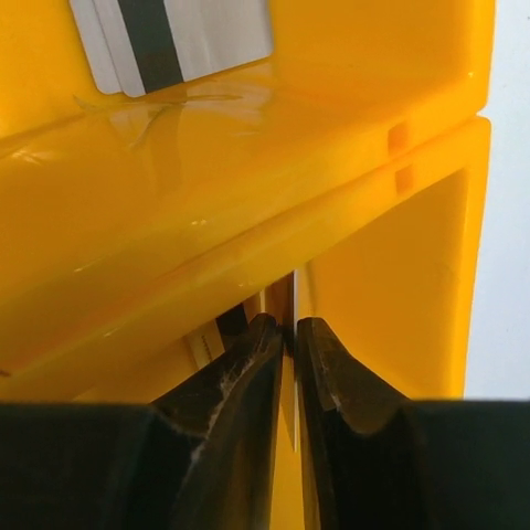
**Question:** From the wrist camera, does the silvery grey card at pixel [168, 38] show up left or right of the gripper?
**Answer:** left

**Question:** Give the depth of the silvery grey card at pixel [168, 38] relative to the camera. Give it in mm. Roughly is fine. Leave out the unit.
**Answer:** 137

